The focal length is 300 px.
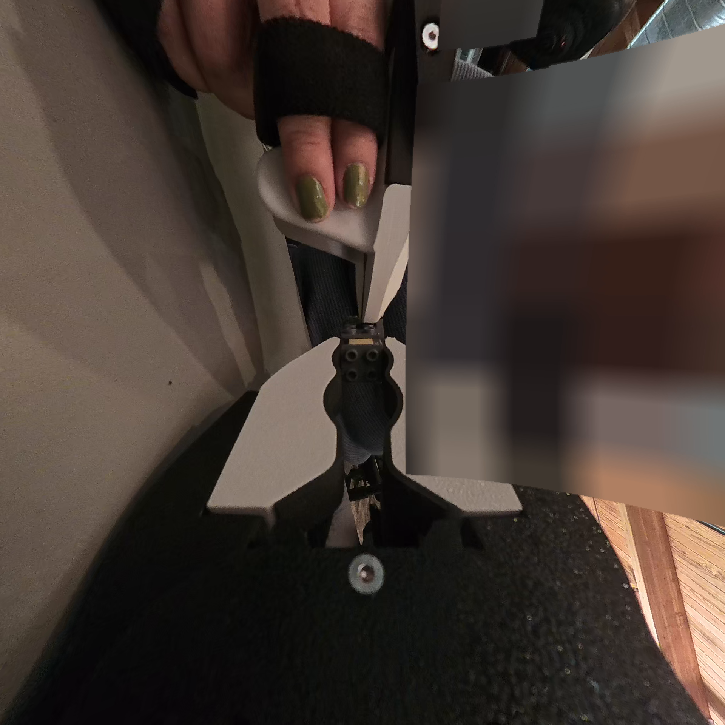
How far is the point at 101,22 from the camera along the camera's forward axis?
9.8 centimetres

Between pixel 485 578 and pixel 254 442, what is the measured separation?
0.188ft

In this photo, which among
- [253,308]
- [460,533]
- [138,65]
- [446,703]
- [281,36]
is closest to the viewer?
[446,703]

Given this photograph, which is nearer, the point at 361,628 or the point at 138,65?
the point at 361,628

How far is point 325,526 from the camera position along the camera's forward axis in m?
0.20

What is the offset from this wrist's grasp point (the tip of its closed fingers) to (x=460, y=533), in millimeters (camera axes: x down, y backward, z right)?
(42, 85, 19)

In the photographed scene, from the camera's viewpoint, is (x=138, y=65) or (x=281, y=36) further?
(x=138, y=65)

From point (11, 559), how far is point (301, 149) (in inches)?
4.51

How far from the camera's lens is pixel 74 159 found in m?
0.07

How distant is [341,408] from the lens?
345mm

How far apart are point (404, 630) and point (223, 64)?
0.16 meters

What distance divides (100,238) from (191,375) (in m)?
0.04

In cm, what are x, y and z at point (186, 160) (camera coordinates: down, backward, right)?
(-8.9, -13.3, -7.7)

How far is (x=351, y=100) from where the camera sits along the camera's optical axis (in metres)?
0.09

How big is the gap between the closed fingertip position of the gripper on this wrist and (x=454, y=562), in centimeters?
10.3

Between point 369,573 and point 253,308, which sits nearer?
point 369,573

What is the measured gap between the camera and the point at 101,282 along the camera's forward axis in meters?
0.07

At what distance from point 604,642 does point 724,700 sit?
5.53 m

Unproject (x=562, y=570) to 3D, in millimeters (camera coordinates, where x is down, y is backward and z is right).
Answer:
(37, -54, 35)

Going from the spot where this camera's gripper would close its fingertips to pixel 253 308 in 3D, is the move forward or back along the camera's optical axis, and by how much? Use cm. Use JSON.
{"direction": "forward", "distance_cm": 2.5}

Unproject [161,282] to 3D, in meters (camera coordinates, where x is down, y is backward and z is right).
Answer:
(-0.025, -0.097, -0.064)

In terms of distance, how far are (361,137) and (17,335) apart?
0.10 metres

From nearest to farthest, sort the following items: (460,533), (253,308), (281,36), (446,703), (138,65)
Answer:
(446,703)
(460,533)
(281,36)
(138,65)
(253,308)

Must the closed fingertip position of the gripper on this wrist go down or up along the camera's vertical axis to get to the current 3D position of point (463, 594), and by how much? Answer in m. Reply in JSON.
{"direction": "down", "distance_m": 0.045}

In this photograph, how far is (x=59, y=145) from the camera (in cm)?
7.2

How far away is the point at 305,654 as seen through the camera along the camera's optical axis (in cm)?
4.1

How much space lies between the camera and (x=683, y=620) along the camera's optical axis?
3.22m
